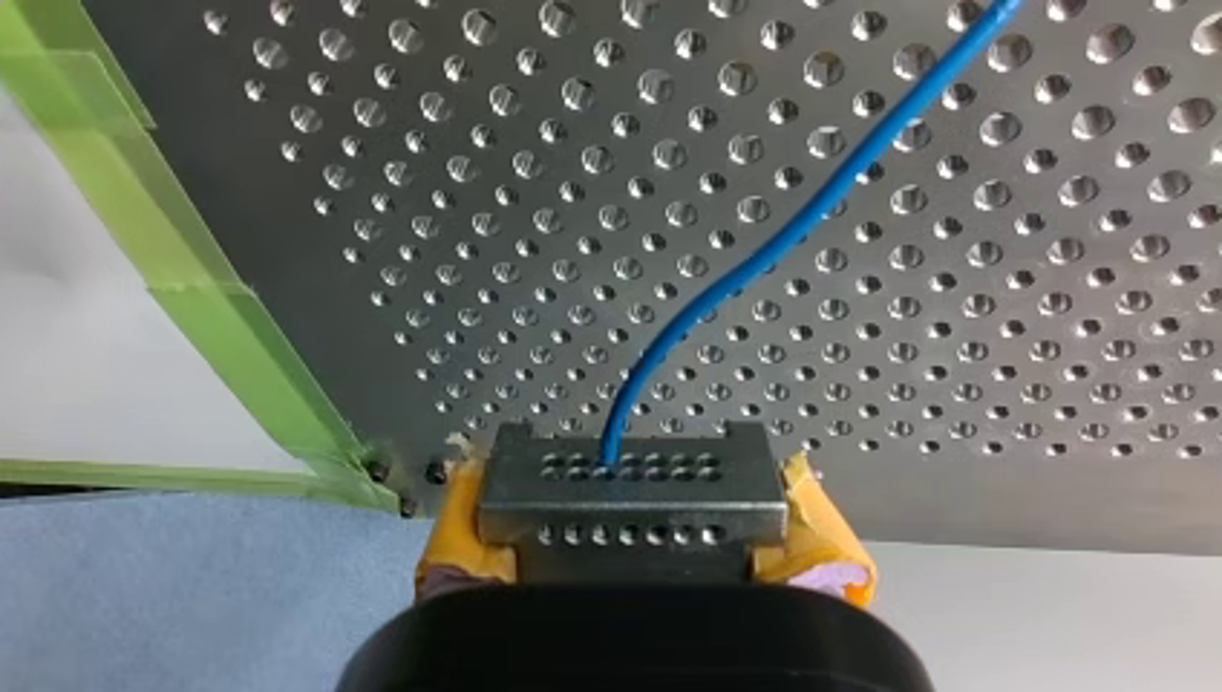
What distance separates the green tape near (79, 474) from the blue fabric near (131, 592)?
9.6 centimetres.
